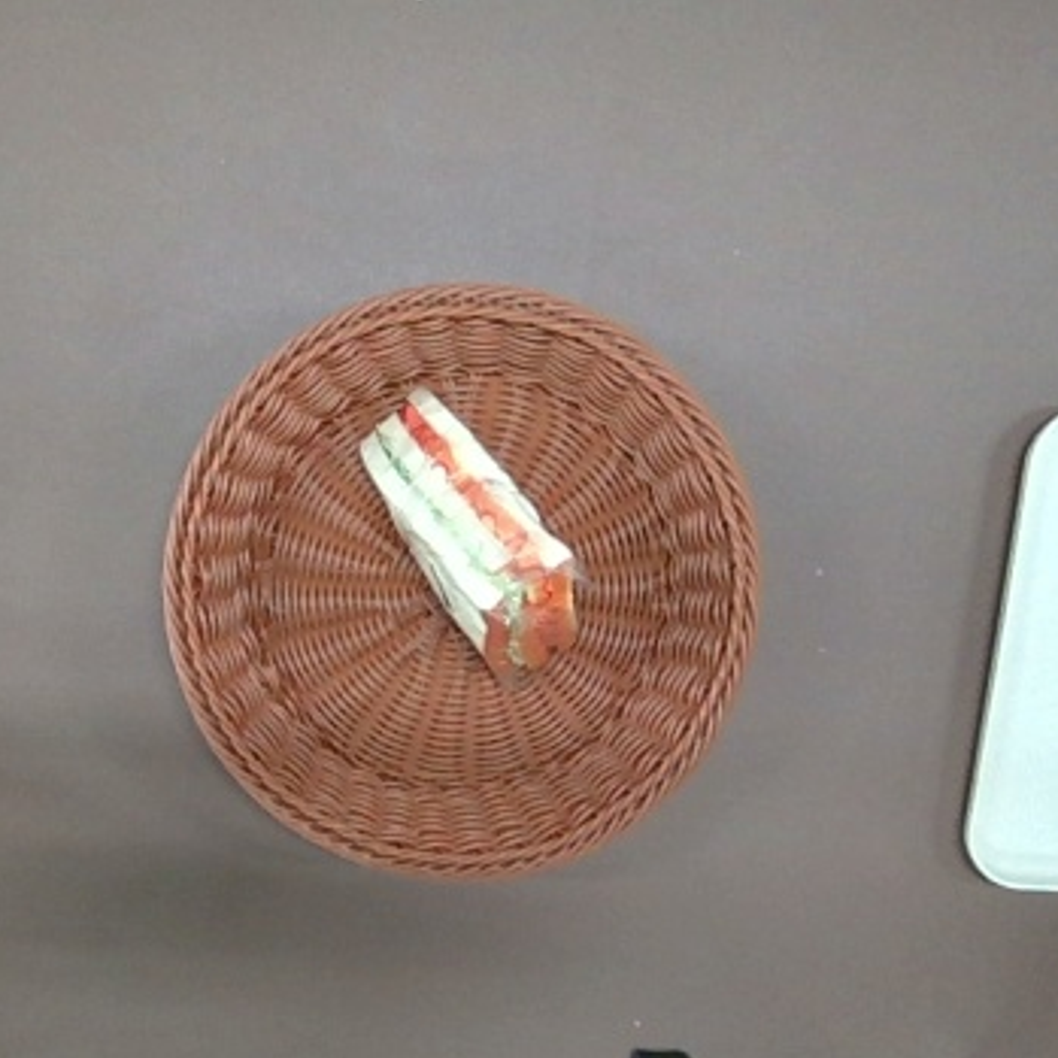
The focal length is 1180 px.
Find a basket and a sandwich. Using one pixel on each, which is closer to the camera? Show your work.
Basket: pixel (280, 735), depth ≈ 61.8 cm
Sandwich: pixel (471, 535), depth ≈ 51.5 cm
Comparison: 51.5 < 61.8
Closer: sandwich
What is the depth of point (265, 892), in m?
0.67
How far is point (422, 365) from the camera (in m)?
0.59
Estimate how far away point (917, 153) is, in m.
0.59
